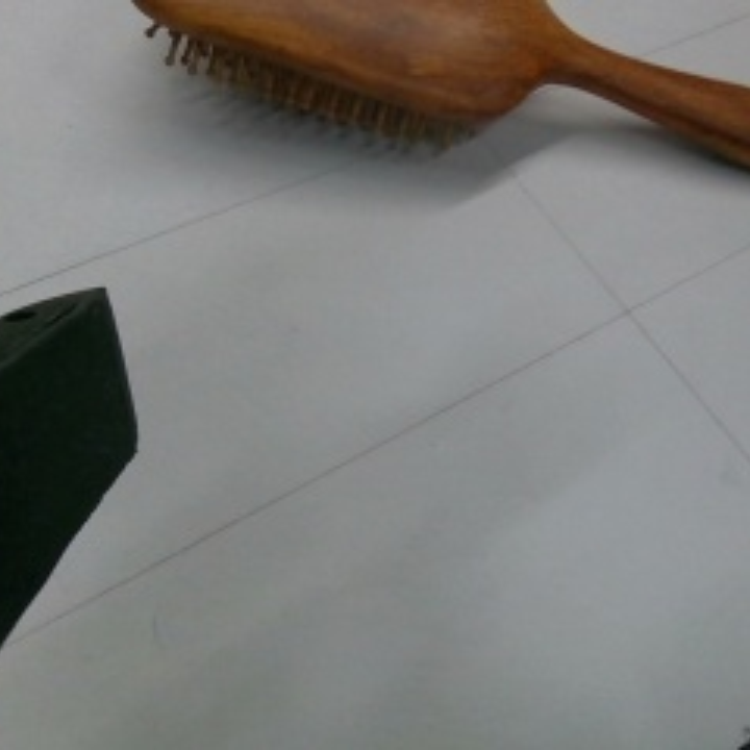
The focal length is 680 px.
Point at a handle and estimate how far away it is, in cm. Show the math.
Pixel: (726, 117)
Endpoints: (677, 132), (699, 77)
Size in pixels = √((699 - 677)² + (132 - 77)²) = 59 px
Actual size ≈ 2.0 cm
Depth = focal length × actual size / size in pixels = 680 × 2.0 / 59 = 23.1 cm
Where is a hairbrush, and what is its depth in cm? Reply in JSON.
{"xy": [407, 70], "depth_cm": 20.3}
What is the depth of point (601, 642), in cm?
16.7
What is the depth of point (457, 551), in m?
0.17
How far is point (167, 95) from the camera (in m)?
0.24
